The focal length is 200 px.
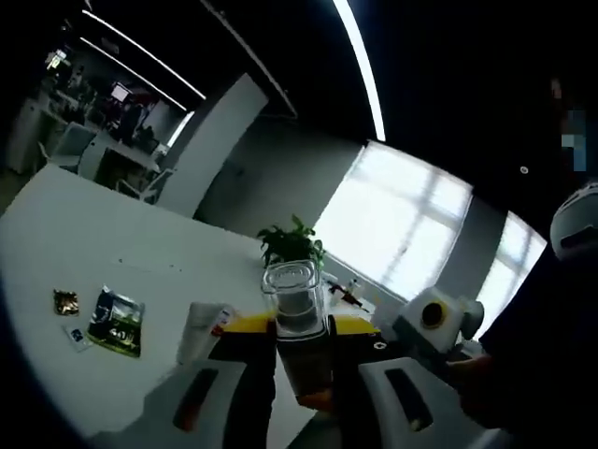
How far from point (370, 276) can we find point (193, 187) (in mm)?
2856

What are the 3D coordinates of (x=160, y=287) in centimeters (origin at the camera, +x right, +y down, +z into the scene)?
(-39.5, 17.4, 42.3)

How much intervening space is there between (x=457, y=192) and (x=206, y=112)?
12.299 ft

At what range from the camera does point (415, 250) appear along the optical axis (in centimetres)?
216.5

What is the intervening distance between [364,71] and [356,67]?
68.5 cm

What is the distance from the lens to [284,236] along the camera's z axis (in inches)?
43.59

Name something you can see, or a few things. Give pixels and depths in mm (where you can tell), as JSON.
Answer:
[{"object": "white table", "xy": [112, 253]}, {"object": "potted plant", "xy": [291, 245], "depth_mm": 1076}, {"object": "clear bottle", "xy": [297, 313]}, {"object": "dark sachet", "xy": [117, 321]}, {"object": "white tube", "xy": [224, 317], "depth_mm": 288}]

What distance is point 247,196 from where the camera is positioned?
3.29 meters

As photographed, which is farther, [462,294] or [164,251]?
[462,294]

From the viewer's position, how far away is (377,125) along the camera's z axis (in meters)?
2.07

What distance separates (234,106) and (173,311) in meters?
3.04

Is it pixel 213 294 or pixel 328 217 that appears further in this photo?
pixel 328 217

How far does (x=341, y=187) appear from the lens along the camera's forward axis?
108.41 inches

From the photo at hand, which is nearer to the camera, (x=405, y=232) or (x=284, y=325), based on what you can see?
(x=284, y=325)

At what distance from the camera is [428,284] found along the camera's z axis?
1993 millimetres

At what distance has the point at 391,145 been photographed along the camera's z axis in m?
2.56

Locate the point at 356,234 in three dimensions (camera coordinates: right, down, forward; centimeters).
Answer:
(70.1, 12.6, 252.9)

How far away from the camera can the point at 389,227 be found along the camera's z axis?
93.37 inches
